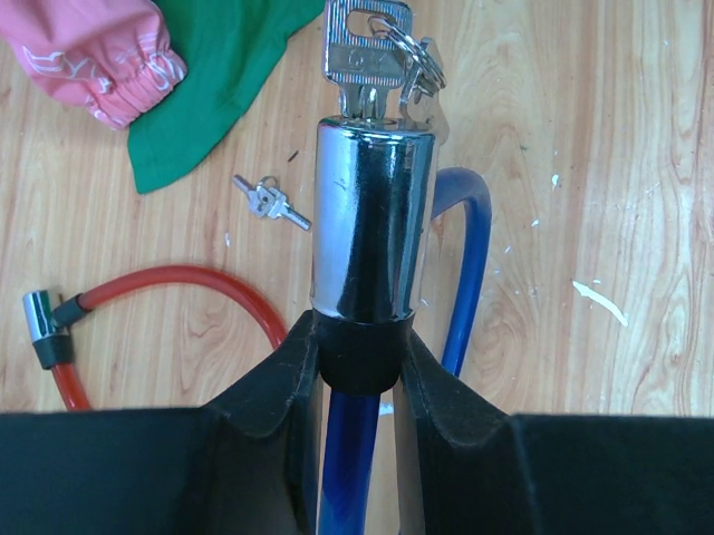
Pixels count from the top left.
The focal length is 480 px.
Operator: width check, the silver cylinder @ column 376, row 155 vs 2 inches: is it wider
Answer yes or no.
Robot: no
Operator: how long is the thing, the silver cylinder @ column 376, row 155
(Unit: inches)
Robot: At full length, the silver cylinder @ column 376, row 155 measures close to 1.6 inches.
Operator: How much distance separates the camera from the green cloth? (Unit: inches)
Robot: The green cloth is at a depth of 13.3 inches.
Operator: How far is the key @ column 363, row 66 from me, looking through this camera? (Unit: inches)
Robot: From where the picture was taken, the key @ column 363, row 66 is about 3.6 inches away.
